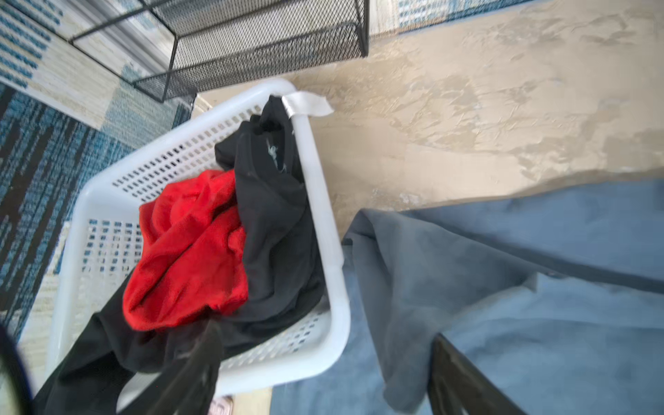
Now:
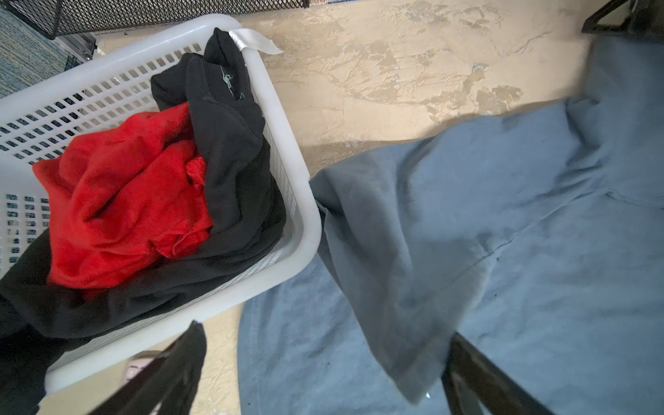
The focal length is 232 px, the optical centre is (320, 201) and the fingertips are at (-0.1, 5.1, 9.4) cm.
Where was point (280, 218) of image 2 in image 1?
[319, 284]
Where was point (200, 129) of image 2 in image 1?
[242, 205]
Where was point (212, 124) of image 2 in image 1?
[250, 203]
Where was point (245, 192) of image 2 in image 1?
[280, 263]
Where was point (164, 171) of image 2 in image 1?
[208, 245]
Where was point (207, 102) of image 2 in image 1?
[249, 180]
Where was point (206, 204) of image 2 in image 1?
[244, 273]
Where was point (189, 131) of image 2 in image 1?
[235, 202]
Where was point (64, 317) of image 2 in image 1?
[133, 352]
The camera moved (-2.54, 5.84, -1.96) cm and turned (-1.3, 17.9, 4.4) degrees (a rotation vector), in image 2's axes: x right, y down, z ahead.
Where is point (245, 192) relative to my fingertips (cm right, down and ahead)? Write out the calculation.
In image 1: (280, 263)
Lens distortion: small
Corrected for the turn = (280, 263) rotated by (1.3, -17.9, -4.4) degrees = (204, 270)
Disparity in y = 270 - 192 = 78 px
Pixels from centre = 270 - 201 = 69 px
Depth = (focal length * move down - pixels from centre * move ahead) / disparity = (232 * 5.84 - 69 * (-1.96)) / 78 = (1354.88 - (-135.24)) / 78 = 1490.12 / 78 = 19.1 cm
Right of the camera = (x - centre x) * depth / focal length = (245 - 320) * 19.1 / 232 = -6.2 cm
Down from the camera = (y - centre y) * depth / focal length = (192 - 201) * 19.1 / 232 = -0.7 cm
Offset = (right, down, depth) - fingertips = (-6.2, -0.7, 19.1) - (-0.1, 5.1, 9.4) = (-6.1, -5.8, 9.7) cm
Would closing now pinch that exact spot? no
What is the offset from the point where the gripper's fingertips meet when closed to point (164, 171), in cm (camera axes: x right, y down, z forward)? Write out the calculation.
In image 1: (208, 245)
Lens distortion: small
Corrected for the turn = (208, 245) rotated by (1.3, -17.9, -4.4) degrees = (105, 263)
Disparity in y = 263 - 171 = 92 px
Pixels from centre = 263 - 201 = 62 px
Depth = (focal length * move down - pixels from centre * move ahead) / disparity = (232 * 5.84 - 62 * (-1.96)) / 92 = (1354.88 - (-121.52)) / 92 = 1476.4 / 92 = 16.0 cm
Right of the camera: about -10.7 cm
Down from the camera: about -1.9 cm
Offset = (right, down, depth) - fingertips = (-10.7, -1.9, 16.0) - (-0.1, 5.1, 9.4) = (-10.6, -7.0, 6.6) cm
Would closing now pinch that exact spot? no
